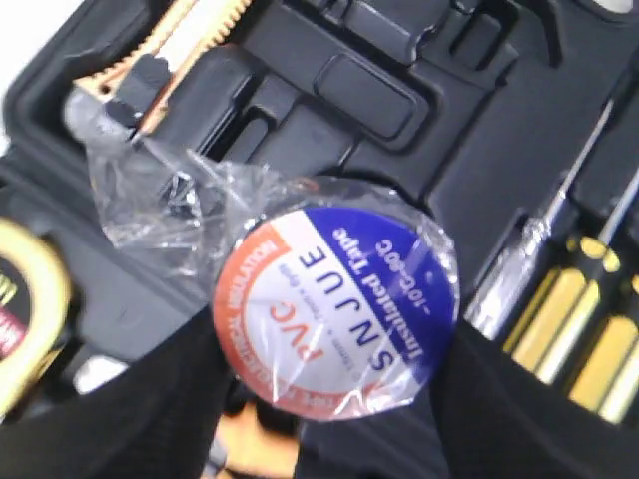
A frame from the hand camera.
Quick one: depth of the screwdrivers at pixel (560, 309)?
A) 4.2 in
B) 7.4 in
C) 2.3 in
B) 7.4 in
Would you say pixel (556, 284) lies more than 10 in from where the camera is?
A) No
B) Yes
A) No
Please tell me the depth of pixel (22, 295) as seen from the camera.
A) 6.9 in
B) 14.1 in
A) 6.9 in
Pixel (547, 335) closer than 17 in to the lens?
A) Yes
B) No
A) Yes
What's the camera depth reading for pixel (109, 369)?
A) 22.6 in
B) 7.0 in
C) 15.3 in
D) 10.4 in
B) 7.0 in
